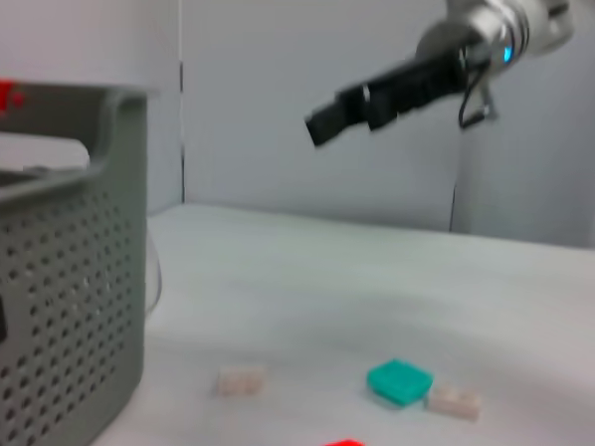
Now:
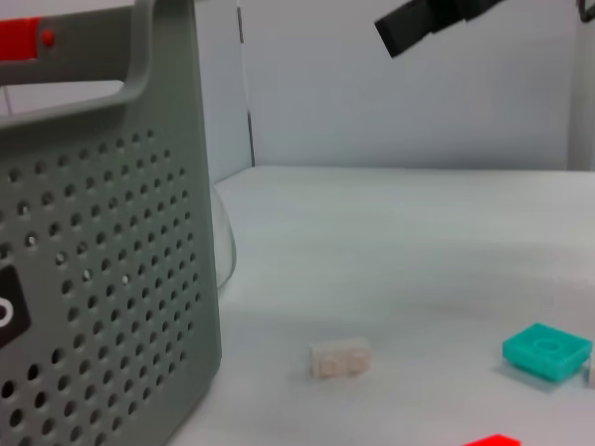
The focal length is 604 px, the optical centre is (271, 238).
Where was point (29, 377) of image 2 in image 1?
[1, 376]
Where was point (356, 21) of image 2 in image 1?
[285, 86]
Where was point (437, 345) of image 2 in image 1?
[318, 373]
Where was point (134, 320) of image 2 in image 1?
[79, 338]
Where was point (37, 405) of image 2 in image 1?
[4, 398]
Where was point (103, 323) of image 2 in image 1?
[56, 339]
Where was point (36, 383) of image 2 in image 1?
[5, 381]
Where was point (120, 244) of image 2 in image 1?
[74, 279]
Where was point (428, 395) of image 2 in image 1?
[305, 411]
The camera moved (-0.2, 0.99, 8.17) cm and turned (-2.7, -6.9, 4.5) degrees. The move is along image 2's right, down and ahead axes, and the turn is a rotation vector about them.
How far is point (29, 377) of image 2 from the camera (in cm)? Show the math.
In image 1: (1, 376)
Lens distortion: small
Corrected for the turn = (1, 376) rotated by (2.7, 6.9, -4.5) degrees = (96, 358)
Parallax in x = 96 - 29 = 67 px
Pixels from centre = 96 - 271 = -175 px
Depth = (focal length * move right - pixels from centre * move ahead) / parallax = (604 * (-0.2) - (-175) * 8.17) / 67 = (-120.8 - (-1429.75)) / 67 = 1308.95 / 67 = 19.5 cm
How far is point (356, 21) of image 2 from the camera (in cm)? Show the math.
In image 1: (285, 86)
Lens distortion: small
Corrected for the turn = (285, 86) rotated by (2.7, 6.9, -4.5) degrees = (346, 50)
Parallax in y = 50 - 21 = 29 px
Pixels from centre = 50 - 238 = -188 px
Depth = (focal length * move down - pixels from centre * move ahead) / parallax = (604 * 0.99 - (-188) * 8.17) / 29 = (597.96 - (-1535.96)) / 29 = 2133.92 / 29 = 73.6 cm
